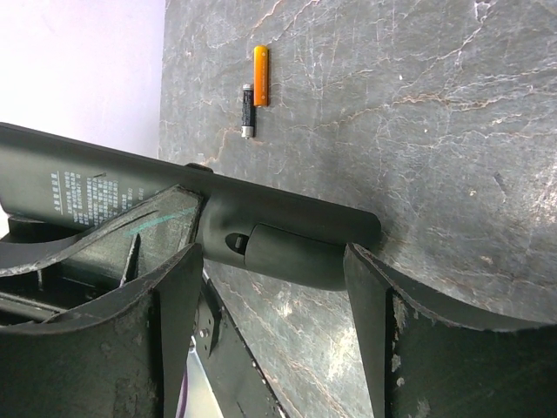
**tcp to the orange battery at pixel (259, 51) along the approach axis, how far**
16.7 cm

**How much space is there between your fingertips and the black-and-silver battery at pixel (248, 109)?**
15.9 cm

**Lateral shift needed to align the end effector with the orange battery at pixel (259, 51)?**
0.8 cm left

